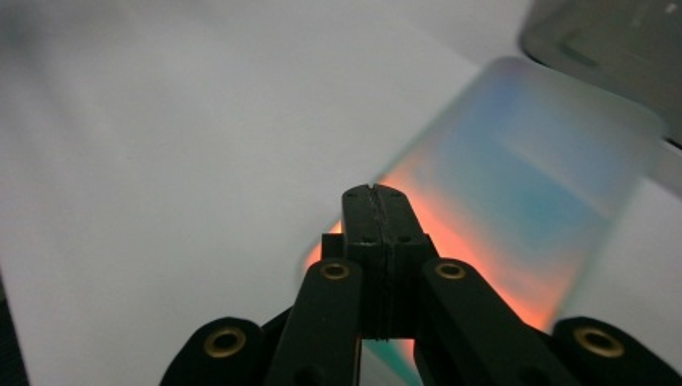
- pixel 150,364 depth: 4.5 inches.
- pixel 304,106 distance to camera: 6.5 inches.
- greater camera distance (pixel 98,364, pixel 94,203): Pixel 94,203.
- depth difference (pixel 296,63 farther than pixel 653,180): 1.7 inches.
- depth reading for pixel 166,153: 6.2 inches.
